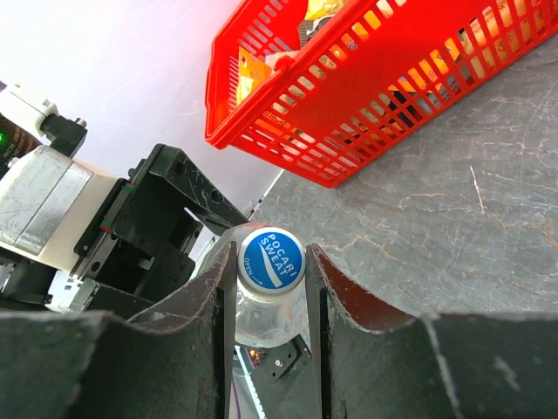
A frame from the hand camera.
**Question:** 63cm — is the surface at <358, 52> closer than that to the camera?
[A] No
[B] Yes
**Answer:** B

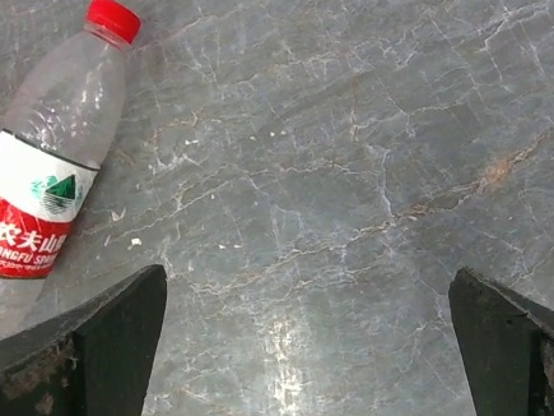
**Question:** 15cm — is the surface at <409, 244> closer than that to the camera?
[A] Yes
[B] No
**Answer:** B

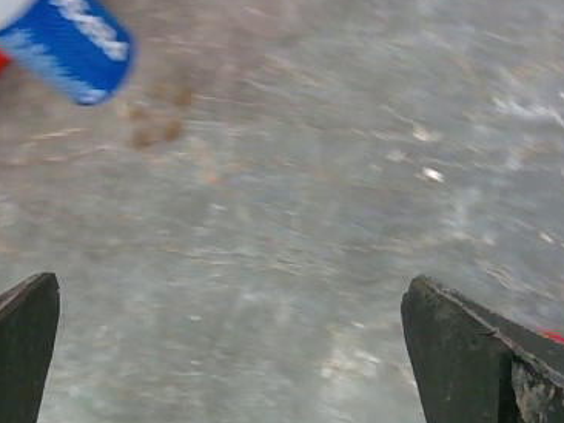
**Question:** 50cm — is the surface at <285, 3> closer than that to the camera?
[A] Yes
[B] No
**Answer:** A

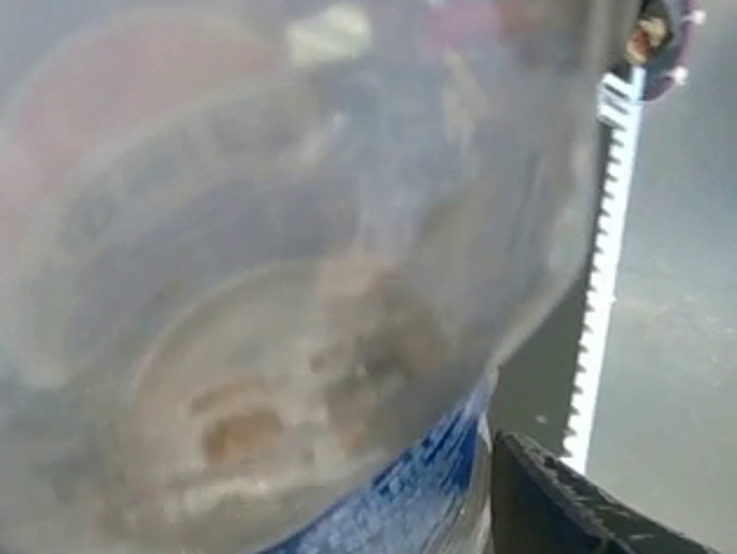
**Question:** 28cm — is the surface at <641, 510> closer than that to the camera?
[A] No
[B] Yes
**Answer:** A

